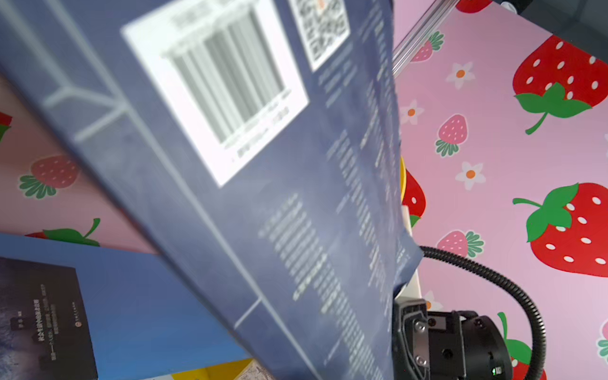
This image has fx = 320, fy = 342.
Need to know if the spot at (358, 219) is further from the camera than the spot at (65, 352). nope
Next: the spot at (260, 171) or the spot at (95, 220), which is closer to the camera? The spot at (260, 171), it seems.
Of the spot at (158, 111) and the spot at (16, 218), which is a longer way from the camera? The spot at (16, 218).
